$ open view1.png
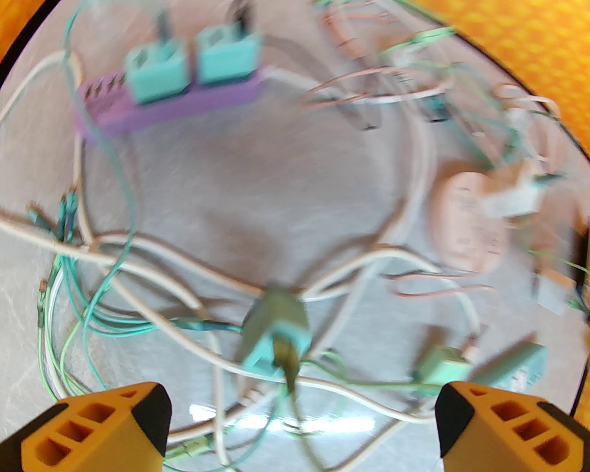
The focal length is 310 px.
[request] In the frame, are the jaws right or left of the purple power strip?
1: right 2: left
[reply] 1
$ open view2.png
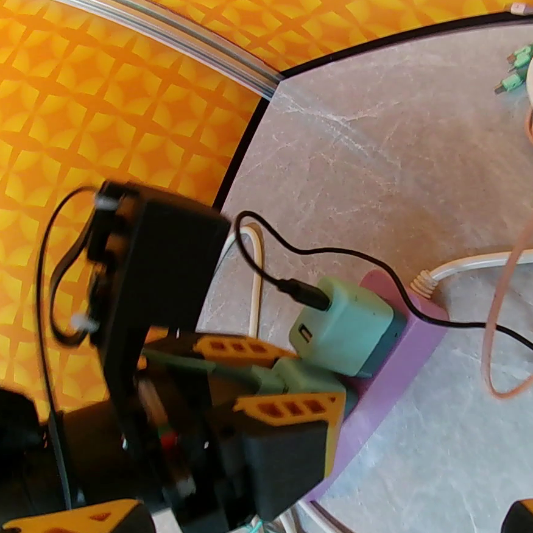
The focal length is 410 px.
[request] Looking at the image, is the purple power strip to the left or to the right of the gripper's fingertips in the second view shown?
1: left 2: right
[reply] 2
